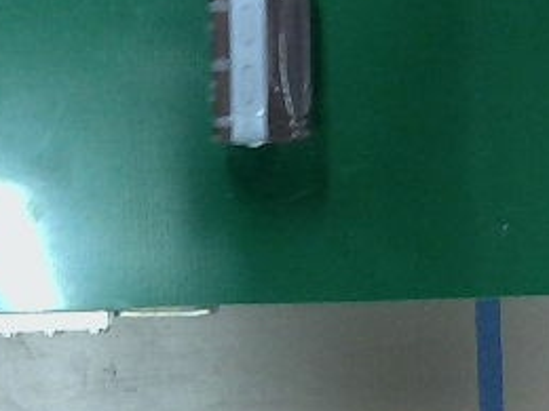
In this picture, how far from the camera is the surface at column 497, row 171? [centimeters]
About 31.6 cm.
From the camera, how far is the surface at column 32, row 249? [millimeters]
About 308 mm.
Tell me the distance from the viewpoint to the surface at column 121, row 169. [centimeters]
About 30.7 cm.
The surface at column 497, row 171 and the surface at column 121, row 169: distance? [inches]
About 4.7 in.
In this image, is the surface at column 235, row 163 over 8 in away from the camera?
Yes.
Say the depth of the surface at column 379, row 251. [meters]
About 0.316 m.
